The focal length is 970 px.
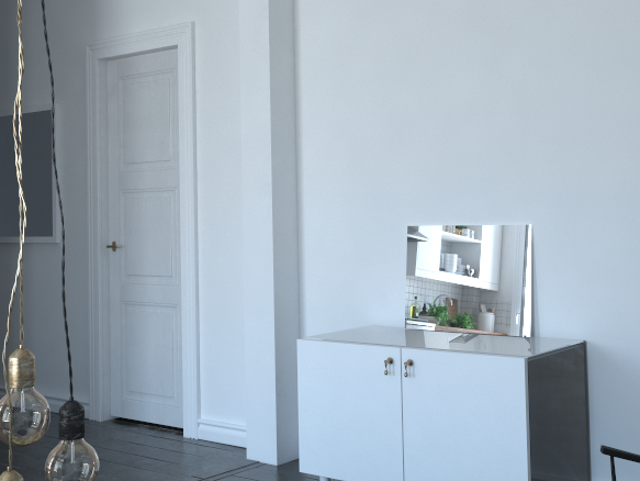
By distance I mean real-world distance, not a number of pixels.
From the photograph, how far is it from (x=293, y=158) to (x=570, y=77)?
167 cm

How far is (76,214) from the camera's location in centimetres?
661

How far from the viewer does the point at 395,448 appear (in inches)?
166

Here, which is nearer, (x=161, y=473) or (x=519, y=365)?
(x=519, y=365)

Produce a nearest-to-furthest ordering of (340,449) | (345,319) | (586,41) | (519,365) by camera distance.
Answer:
(519,365) → (586,41) → (340,449) → (345,319)

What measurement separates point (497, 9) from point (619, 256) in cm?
128

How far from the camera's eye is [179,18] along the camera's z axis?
588 cm

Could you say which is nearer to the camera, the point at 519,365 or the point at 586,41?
the point at 519,365

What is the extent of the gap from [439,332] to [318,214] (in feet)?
5.11

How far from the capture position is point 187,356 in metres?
5.88

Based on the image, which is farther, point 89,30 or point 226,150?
point 89,30

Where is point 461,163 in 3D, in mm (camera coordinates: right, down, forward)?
(679, -371, 4587)

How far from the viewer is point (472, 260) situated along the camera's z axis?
4.54 metres

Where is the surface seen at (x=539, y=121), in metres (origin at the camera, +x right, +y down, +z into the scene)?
(0.99, -0.54, 4.30)

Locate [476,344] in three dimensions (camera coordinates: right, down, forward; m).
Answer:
(1.02, 0.67, 6.28)

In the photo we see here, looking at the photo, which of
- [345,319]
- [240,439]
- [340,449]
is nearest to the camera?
[340,449]

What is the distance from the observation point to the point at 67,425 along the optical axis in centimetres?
141

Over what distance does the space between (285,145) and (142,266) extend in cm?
155

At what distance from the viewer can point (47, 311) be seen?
22.5 ft

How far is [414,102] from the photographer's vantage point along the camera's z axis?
15.6 ft

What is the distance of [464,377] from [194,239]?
234 cm

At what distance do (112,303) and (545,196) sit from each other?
3.26 m

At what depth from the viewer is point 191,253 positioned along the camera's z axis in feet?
19.1
